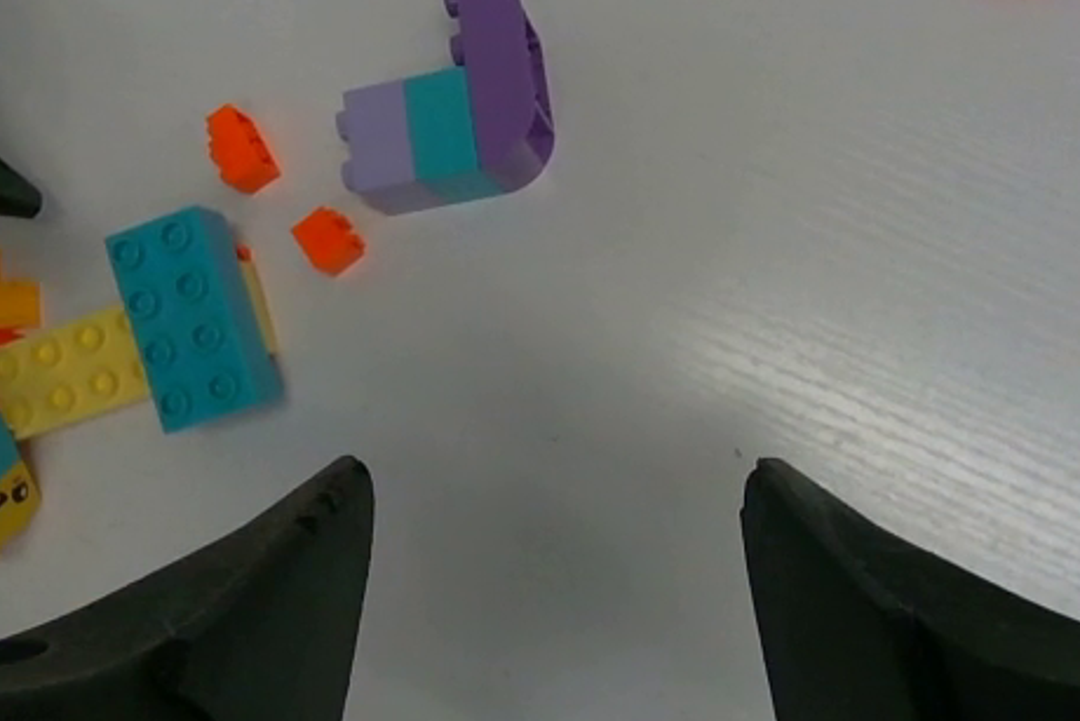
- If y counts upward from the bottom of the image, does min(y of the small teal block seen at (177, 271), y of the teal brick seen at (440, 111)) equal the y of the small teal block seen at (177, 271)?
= yes
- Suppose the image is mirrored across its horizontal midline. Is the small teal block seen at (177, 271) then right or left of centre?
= left
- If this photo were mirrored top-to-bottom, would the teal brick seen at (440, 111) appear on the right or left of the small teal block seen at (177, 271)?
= right
